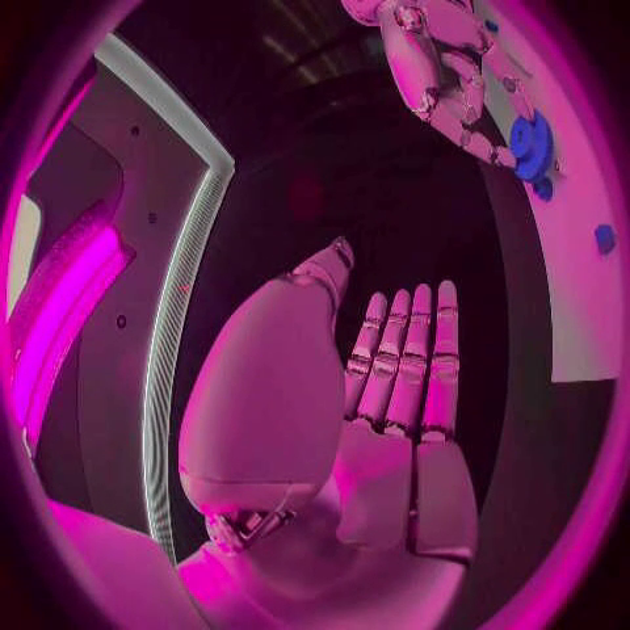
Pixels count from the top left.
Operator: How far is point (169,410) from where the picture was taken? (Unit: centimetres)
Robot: 107.9 cm
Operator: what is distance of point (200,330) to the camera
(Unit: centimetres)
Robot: 104.5 cm
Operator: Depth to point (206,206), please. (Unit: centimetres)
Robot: 123.9 cm
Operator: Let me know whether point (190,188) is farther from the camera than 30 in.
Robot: yes
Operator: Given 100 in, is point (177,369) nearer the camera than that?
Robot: yes
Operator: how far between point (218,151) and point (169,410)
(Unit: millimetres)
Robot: 1845 mm
